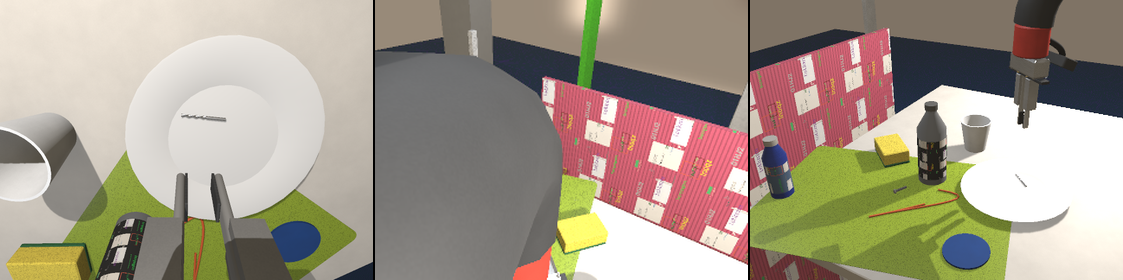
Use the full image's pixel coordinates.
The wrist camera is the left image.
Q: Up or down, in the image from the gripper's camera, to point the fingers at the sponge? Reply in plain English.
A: Should be down.
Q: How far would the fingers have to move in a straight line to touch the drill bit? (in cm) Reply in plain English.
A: I'd put it at 13.9cm.
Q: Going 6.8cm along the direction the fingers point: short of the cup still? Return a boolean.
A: True
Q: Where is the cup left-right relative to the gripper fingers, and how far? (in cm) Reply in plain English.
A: Close to 20.3cm to the left.
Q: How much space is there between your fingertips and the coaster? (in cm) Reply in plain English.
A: roughly 31.1cm
